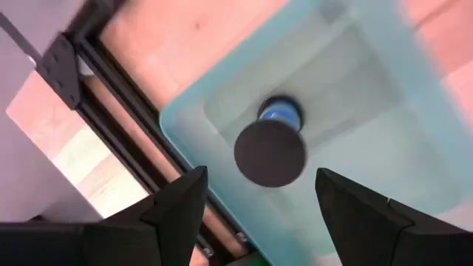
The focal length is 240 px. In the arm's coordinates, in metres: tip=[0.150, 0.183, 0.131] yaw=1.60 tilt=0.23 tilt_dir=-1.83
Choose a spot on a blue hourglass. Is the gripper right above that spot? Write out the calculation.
Blue hourglass: pixel (270, 151)
Where the gripper would land: (270, 147)
Offset right in the image ≈ 0.000 m
Offset up in the image ≈ -0.003 m
Image right, in the arm's axes = (cos(yaw), sin(yaw)) = (cos(1.60), sin(1.60)) = (-0.029, 1.000)
Image up, in the arm's axes = (-sin(yaw), cos(yaw)) = (-1.000, -0.029)
Move = offset right * image right + offset up * image up = 0.000 * (-0.029, 1.000) + (-0.003) * (-1.000, -0.029) = (0.003, 0.000) m
Goal = tip + move = (0.150, 0.183) + (0.003, 0.000) = (0.153, 0.183) m
Distance to move = sqrt(0.003^2 + 0.000^2) = 0.003 m
Lined up (within 0.02 m)? 0.003 < 0.02, so yes
